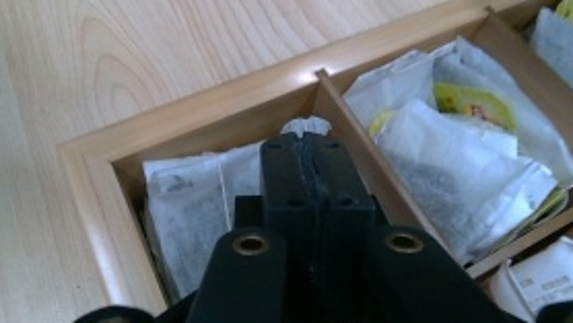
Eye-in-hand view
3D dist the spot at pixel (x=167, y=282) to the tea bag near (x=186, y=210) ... 2.0 cm
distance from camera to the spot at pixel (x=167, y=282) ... 11.6 cm
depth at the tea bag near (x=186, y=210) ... 12.5 cm
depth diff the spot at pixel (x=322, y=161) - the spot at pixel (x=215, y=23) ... -14.8 cm
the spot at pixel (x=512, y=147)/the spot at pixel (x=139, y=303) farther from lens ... the spot at pixel (x=512, y=147)
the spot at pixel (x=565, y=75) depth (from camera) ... 16.0 cm
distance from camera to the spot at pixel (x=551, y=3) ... 17.2 cm
